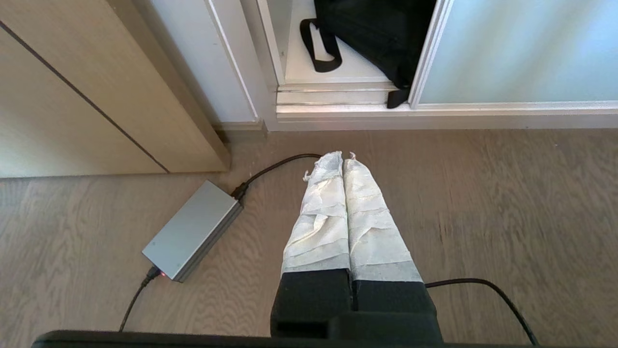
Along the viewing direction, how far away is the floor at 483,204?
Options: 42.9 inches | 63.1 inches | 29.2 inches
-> 29.2 inches
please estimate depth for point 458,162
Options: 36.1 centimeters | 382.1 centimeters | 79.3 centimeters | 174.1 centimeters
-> 79.3 centimeters
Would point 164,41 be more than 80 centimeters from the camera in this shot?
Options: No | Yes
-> No
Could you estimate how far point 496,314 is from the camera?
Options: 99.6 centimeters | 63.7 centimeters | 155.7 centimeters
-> 63.7 centimeters
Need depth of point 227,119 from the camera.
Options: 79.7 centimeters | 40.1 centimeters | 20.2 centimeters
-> 79.7 centimeters
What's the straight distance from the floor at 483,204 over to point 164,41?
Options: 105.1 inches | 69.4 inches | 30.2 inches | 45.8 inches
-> 30.2 inches
